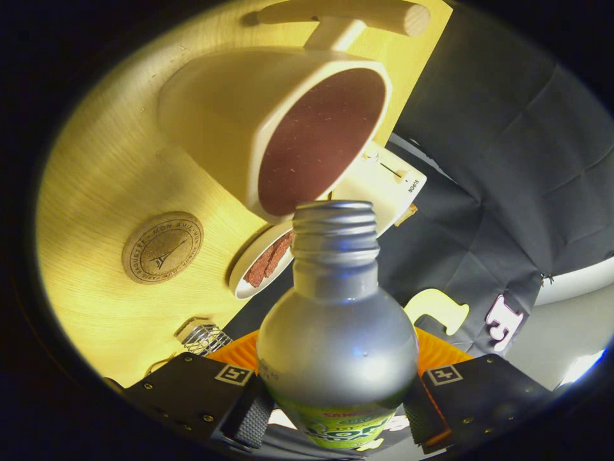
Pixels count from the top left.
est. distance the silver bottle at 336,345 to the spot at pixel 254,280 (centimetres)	31.7
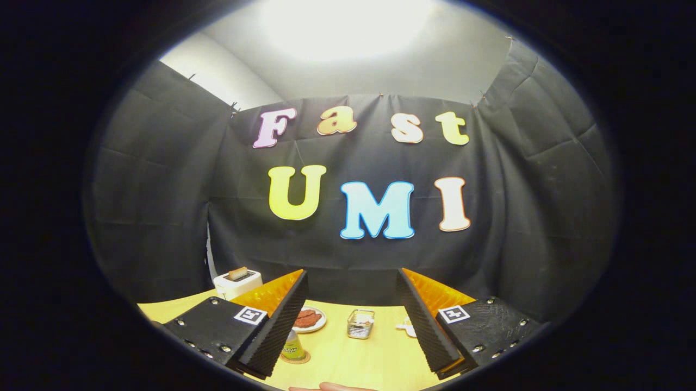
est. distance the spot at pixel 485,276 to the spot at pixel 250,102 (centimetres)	309.4
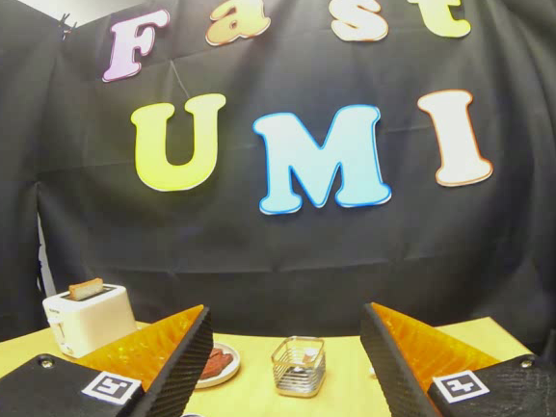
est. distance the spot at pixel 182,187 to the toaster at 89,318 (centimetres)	49.3
